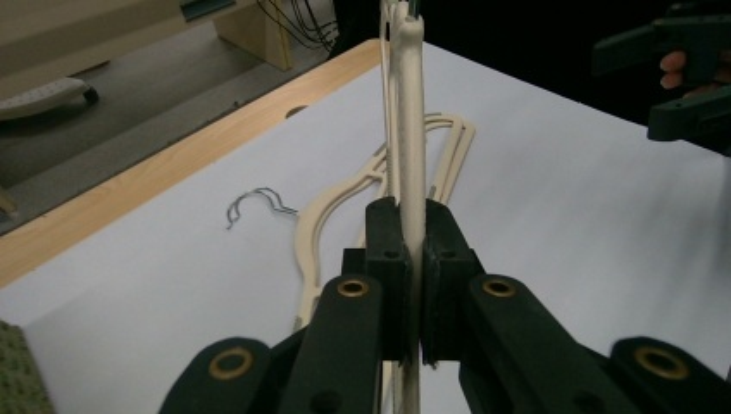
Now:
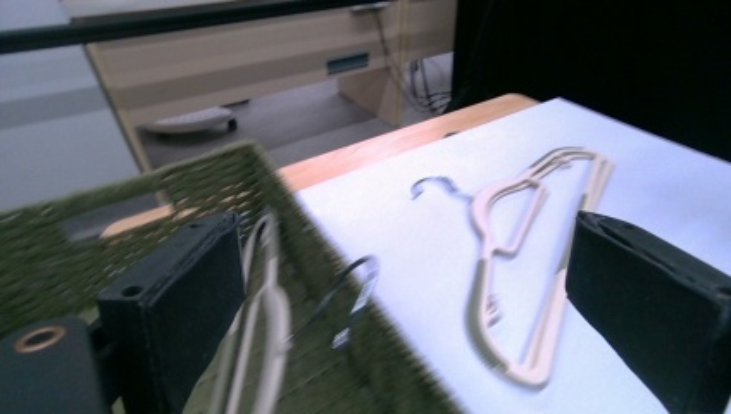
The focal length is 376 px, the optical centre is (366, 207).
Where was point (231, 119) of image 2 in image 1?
[88, 90]
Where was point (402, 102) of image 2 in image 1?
[288, 41]
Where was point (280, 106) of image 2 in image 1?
[149, 63]
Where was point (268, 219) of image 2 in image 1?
out of view
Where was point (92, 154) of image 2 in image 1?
out of view
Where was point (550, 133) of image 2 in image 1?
hidden
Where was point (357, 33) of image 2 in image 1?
out of view
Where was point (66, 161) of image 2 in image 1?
out of view
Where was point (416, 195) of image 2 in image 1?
[232, 222]
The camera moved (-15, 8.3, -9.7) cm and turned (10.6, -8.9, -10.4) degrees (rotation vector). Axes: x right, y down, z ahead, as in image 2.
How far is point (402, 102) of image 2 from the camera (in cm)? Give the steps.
Match in image 1: (288, 41)
Lens distortion: small
Without the rotation = (288, 41) rotated by (-10.6, 8.9, 10.4) degrees = (373, 115)
Shift in x = 373 - 402 = -29 px
Pixels from centre = 373 - 366 = 7 px
Depth = (focal length × move right - pixels from centre × move ahead) / shift = (376 × (-15) - 7 × (-9.7)) / (-29) = (-5640 - (-67.9)) / (-29) = -5572.1 / (-29) = 192.1 cm
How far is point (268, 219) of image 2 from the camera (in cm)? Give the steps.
Match in image 1: out of view, so can't triangulate
Depth by eye ≈ 39.0 cm
